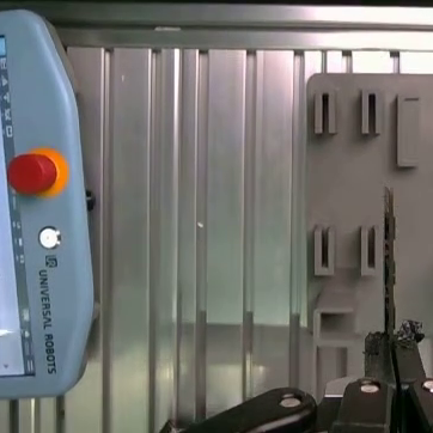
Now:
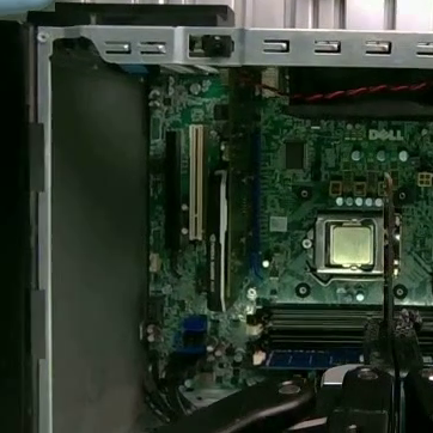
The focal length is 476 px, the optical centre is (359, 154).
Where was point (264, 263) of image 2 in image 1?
out of view
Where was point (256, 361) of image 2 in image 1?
out of view
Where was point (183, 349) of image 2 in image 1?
out of view
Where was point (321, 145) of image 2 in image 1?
out of view
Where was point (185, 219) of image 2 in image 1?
out of view
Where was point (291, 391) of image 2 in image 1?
on the gripper
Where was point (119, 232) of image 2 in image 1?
out of view
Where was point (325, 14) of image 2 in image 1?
[328, 368]
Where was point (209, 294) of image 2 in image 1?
out of view
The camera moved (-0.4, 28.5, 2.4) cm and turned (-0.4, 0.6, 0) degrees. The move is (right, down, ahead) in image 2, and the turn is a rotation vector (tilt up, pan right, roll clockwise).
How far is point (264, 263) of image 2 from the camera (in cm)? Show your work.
In image 1: out of view, so can't triangulate
Estimated depth ≈ 35.5 cm
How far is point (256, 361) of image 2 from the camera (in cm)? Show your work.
In image 1: out of view, so can't triangulate
Estimated depth ≈ 34.4 cm
